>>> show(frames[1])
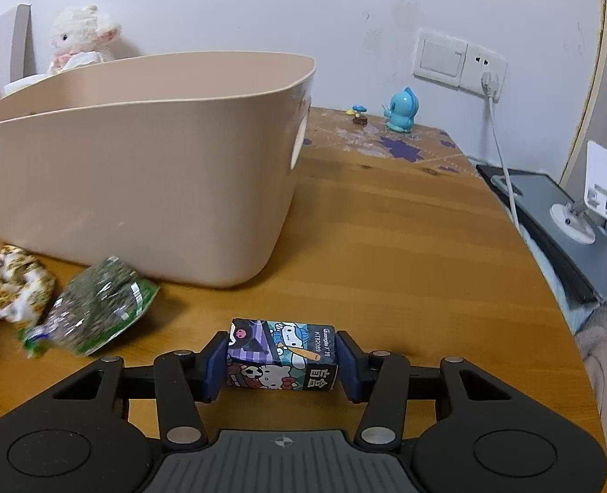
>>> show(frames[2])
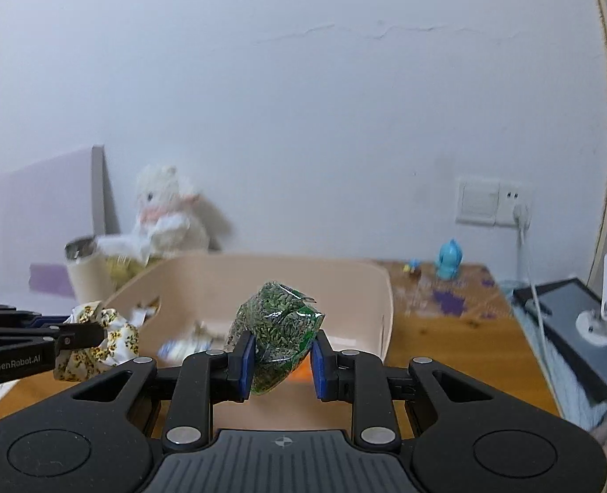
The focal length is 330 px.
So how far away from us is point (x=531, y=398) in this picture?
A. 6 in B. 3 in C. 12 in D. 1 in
C
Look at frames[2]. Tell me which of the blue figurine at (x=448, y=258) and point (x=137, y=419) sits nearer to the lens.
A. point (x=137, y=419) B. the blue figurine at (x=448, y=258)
A
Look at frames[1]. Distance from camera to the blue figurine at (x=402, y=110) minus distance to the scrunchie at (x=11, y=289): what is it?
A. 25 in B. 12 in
B
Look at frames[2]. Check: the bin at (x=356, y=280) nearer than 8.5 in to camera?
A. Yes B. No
B
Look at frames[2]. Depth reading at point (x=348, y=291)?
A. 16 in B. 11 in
A
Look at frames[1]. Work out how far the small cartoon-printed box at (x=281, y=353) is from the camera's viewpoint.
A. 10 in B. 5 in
B
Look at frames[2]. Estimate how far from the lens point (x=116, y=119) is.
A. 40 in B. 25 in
B
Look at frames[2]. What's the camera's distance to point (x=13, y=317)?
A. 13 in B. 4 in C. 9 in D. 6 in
D
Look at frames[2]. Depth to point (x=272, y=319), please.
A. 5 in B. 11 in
A
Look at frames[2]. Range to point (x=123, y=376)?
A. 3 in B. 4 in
A
